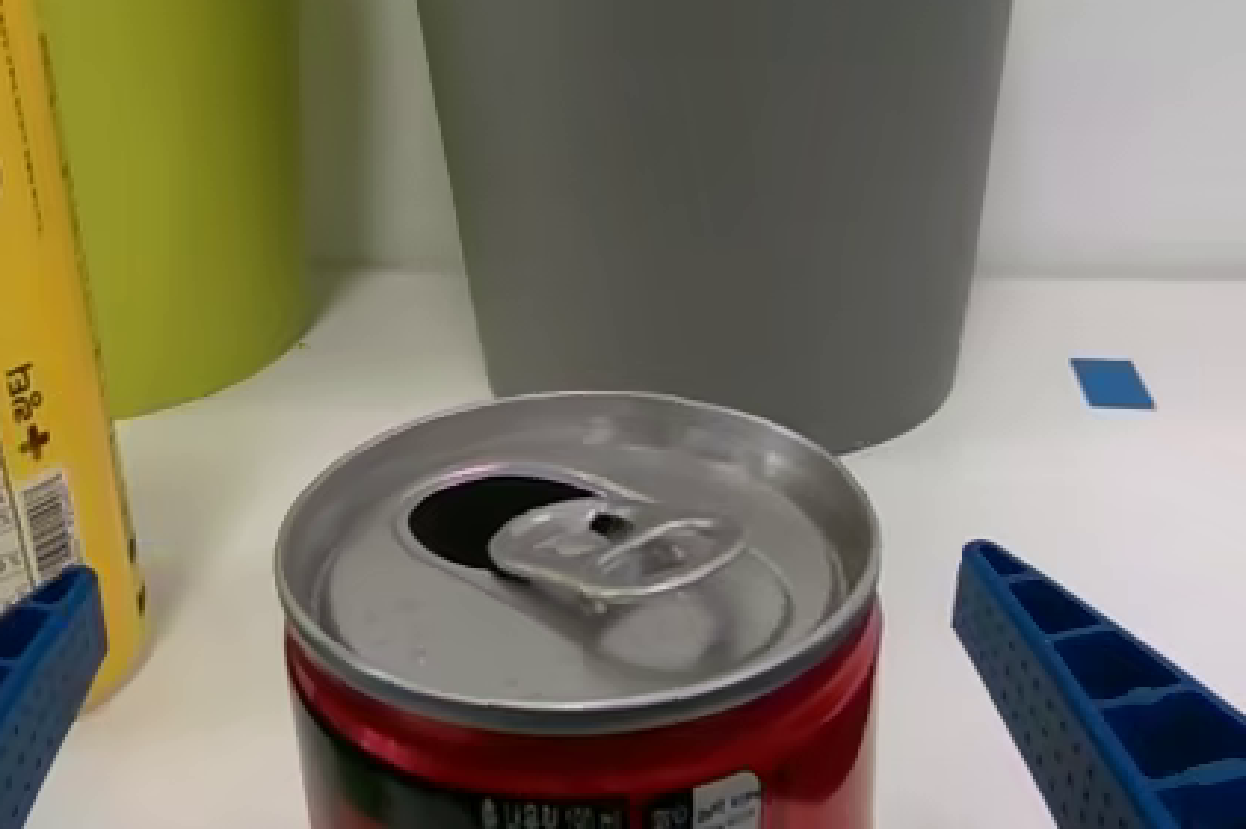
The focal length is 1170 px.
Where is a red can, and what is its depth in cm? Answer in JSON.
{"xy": [578, 800], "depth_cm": 8.0}
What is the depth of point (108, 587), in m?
0.24
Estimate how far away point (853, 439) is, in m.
0.33
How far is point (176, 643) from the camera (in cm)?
26.2
